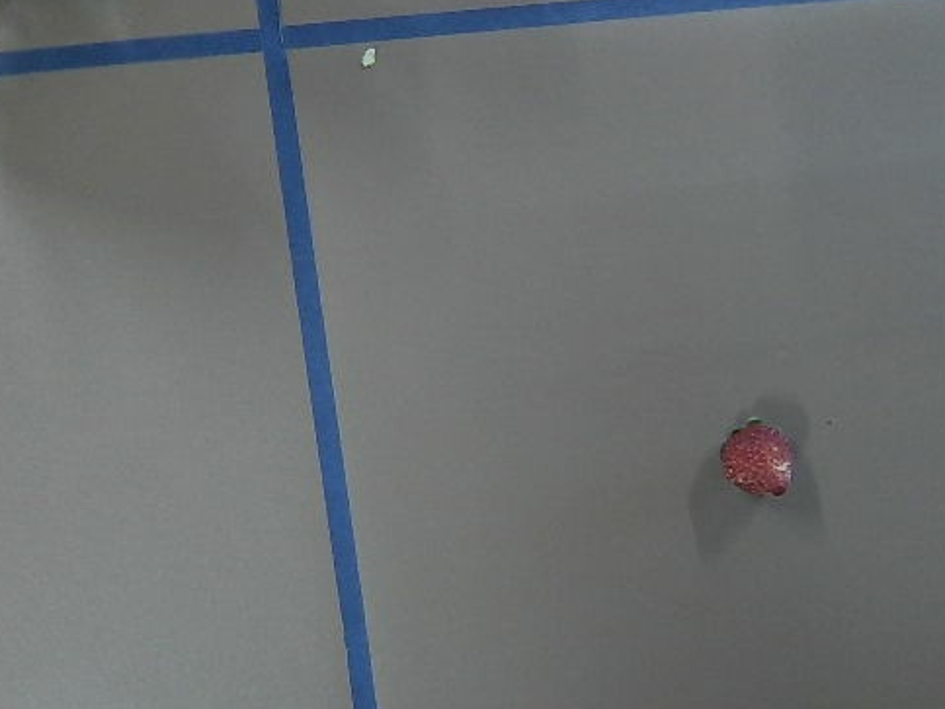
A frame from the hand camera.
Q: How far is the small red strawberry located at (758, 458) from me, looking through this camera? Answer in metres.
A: Somewhere near 0.381 m.
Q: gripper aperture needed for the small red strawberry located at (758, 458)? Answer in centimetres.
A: That'd be about 3.0 cm.
